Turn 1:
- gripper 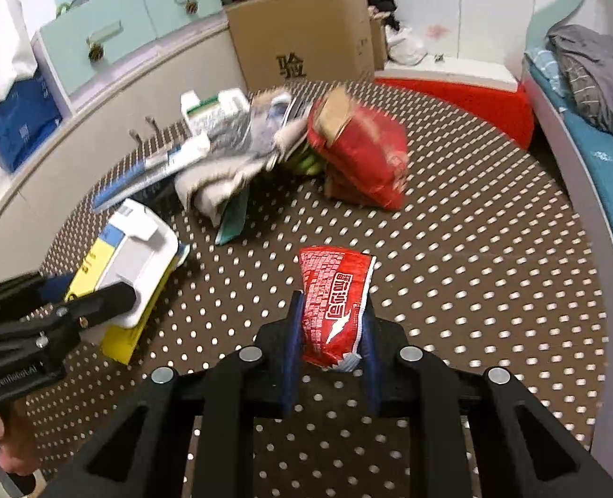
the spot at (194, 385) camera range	7 cm
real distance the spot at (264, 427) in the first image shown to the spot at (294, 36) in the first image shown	102 cm
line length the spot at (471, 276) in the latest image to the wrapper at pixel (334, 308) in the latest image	10 cm
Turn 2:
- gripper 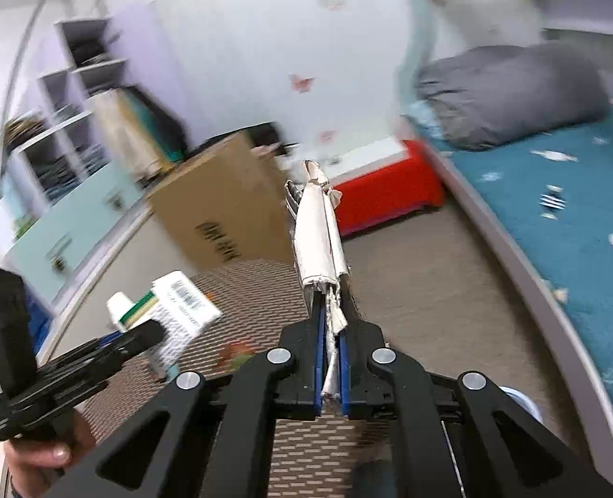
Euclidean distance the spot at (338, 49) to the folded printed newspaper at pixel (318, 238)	159 cm
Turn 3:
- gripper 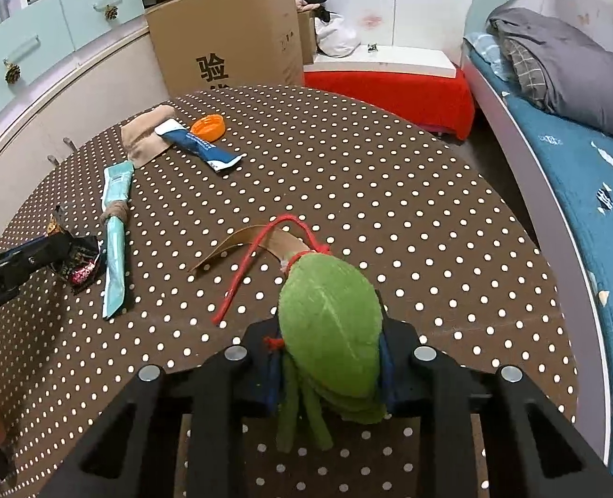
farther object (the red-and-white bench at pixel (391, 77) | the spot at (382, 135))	The red-and-white bench at pixel (391, 77)
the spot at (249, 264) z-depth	15 cm
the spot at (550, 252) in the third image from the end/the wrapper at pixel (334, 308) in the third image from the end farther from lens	The spot at (550, 252) in the third image from the end
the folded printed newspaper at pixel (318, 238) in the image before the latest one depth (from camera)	13 cm
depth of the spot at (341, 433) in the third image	10 cm
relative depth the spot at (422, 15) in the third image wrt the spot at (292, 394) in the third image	90 cm
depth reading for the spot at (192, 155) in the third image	22 cm
